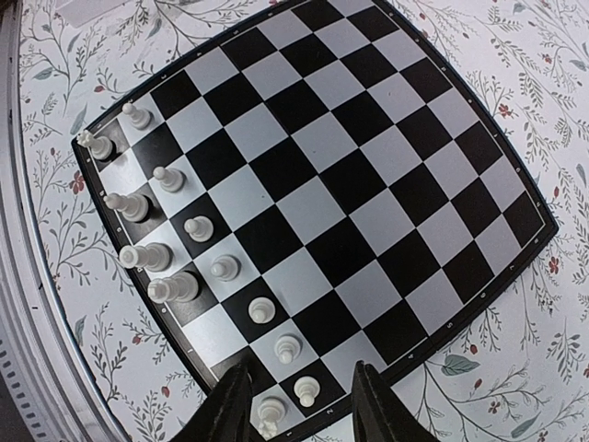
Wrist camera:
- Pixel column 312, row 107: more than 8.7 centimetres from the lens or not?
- Yep.
